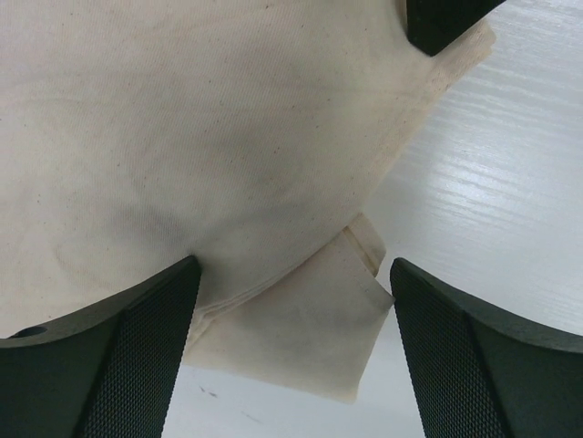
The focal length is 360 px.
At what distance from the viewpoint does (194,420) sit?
0.273 metres

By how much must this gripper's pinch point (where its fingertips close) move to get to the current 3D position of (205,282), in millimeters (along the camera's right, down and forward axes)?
(-38, 6, 4)

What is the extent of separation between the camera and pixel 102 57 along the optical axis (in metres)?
0.133

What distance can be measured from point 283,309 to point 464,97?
0.117m

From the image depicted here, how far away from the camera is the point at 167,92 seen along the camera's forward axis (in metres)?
0.132

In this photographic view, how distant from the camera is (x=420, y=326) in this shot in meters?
0.117

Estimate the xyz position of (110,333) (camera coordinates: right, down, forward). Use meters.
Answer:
(-0.043, 0.025, 0.080)

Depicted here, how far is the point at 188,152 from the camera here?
13.7 cm

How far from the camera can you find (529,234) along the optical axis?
0.538ft

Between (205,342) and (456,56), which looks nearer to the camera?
(456,56)

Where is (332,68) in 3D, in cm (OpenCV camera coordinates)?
(1.3, -5.6, 13.0)

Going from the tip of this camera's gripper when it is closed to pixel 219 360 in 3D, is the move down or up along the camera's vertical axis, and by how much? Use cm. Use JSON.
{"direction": "down", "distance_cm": 4.5}

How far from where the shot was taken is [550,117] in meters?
0.143

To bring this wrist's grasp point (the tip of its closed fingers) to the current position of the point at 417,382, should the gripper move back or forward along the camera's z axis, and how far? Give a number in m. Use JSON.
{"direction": "back", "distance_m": 0.030}

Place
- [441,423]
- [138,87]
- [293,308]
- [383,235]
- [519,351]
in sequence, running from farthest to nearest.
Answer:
1. [383,235]
2. [293,308]
3. [138,87]
4. [441,423]
5. [519,351]

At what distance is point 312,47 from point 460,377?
113 millimetres

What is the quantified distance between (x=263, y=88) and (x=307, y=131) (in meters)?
0.022

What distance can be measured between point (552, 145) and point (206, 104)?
0.142 metres

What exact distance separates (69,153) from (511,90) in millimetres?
183

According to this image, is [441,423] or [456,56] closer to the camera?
[441,423]

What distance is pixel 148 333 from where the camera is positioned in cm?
10.0

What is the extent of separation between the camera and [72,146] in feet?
0.475

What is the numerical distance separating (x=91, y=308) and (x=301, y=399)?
18.3 cm

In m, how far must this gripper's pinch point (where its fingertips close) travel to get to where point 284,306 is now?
0.018

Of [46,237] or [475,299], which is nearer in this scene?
[475,299]

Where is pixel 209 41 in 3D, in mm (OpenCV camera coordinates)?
(-32, -65, 127)

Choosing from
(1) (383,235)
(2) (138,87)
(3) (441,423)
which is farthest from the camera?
(1) (383,235)
